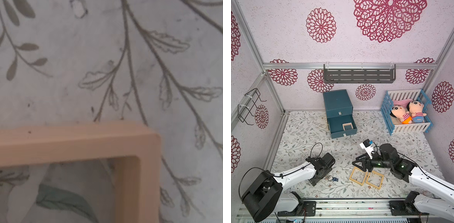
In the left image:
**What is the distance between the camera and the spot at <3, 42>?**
79 millimetres.

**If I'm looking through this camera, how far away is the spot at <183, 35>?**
100 millimetres.

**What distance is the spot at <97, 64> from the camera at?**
90 millimetres.

